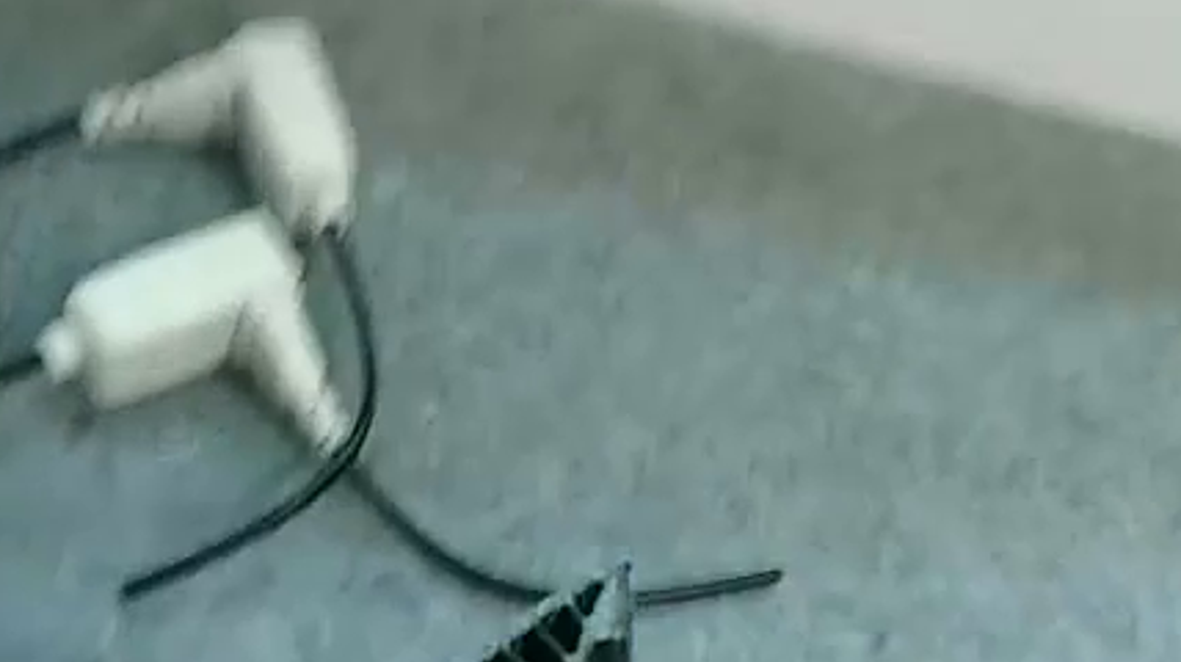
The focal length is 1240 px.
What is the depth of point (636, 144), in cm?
41.1
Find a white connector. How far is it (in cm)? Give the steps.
Pixel: (202, 302)
Endpoints: (87, 393), (308, 324)
Size in pixels = √((308 - 87)² + (393 - 324)²) = 232 px
Real size ≈ 5.2 cm
Distance from the camera = focal length · real size / size in pixels = 1240 · 5.2 / 232 = 27.8 cm
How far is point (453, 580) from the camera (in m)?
0.301
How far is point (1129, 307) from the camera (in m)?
0.458
